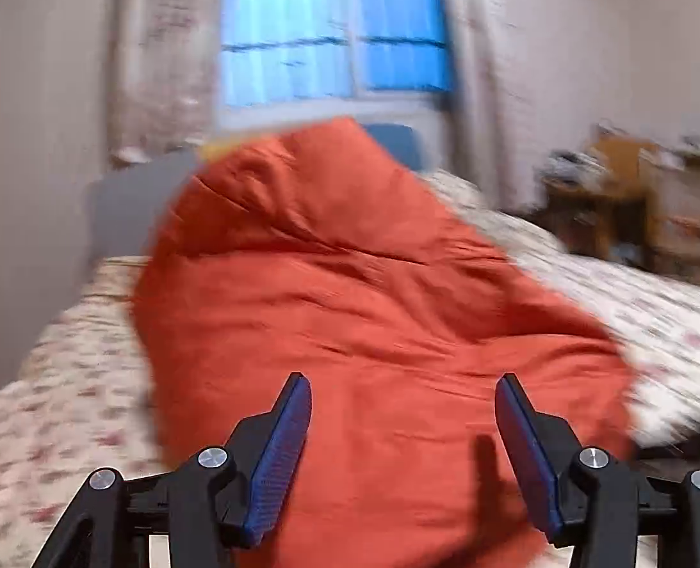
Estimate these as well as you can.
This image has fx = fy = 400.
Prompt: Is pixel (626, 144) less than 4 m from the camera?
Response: yes

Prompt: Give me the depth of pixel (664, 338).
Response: From where the picture was taken, pixel (664, 338) is about 0.34 m away.

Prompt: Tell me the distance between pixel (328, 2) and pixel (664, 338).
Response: A string stretched from pixel (328, 2) to pixel (664, 338) would measure 1.90 m.

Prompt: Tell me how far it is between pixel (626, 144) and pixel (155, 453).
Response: Measured point to point, pixel (626, 144) and pixel (155, 453) are 2.30 m apart.

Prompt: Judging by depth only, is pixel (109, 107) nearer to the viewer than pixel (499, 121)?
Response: yes

